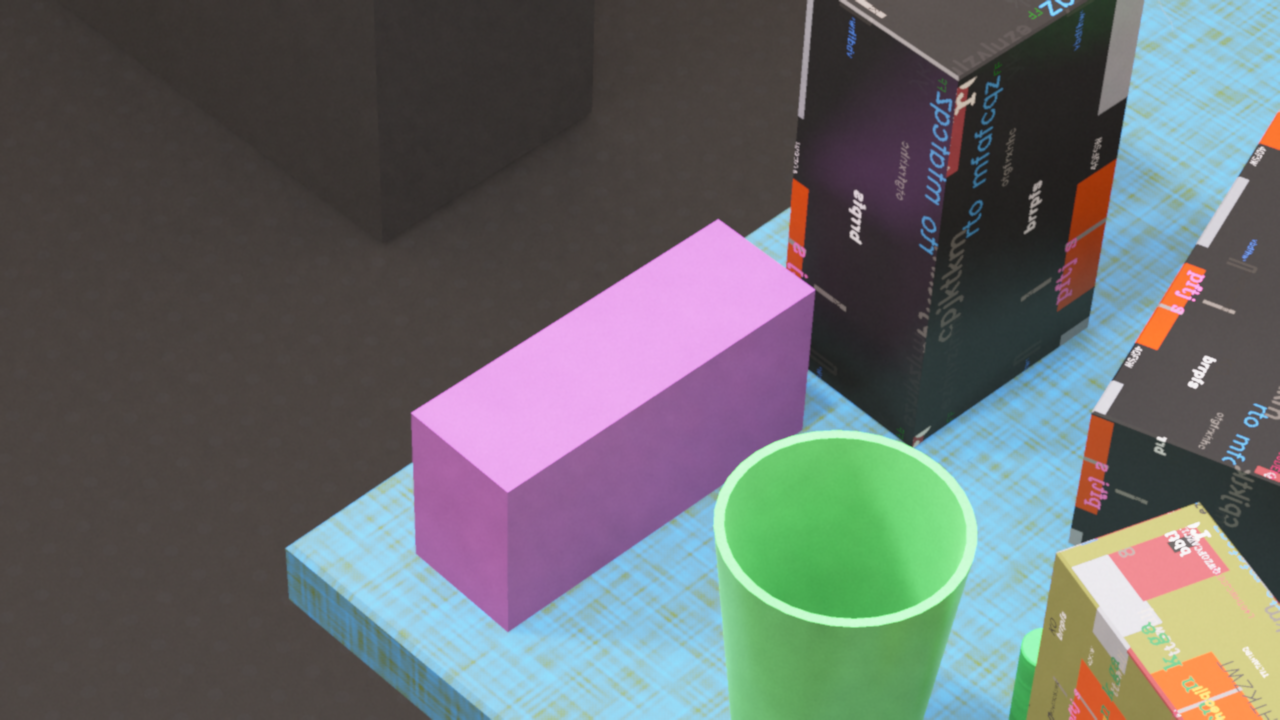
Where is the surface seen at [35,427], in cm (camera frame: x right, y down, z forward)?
(-40.3, 4.5, 220.9)

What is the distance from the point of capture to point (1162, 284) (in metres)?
1.207

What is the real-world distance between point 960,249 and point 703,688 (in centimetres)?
16.7

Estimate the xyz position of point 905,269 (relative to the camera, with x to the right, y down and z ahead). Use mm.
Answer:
(88, -30, 1096)

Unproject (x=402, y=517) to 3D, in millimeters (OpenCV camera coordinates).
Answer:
(-80, 53, 1116)

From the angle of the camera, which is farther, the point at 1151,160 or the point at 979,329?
the point at 1151,160

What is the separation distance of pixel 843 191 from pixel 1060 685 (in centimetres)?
25.2

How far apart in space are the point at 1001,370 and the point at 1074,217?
0.205 ft

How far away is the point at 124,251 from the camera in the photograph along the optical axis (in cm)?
233.1

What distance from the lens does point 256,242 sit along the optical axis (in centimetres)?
234.1

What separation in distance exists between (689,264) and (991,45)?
13.5cm

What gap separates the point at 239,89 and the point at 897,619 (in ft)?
4.938

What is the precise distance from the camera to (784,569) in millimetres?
1021

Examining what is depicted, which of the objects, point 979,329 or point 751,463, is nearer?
point 751,463

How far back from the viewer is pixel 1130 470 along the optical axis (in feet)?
3.540

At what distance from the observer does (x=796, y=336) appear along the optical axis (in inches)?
43.72

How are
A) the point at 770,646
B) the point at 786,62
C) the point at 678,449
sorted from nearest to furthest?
the point at 770,646 < the point at 678,449 < the point at 786,62

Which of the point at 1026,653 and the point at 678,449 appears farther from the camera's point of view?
the point at 678,449

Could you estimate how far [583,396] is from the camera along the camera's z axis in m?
1.064

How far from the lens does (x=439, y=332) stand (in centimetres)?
228.3

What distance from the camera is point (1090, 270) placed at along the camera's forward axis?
116.5cm

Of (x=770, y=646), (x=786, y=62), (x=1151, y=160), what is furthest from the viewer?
(x=786, y=62)

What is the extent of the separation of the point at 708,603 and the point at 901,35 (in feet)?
0.652
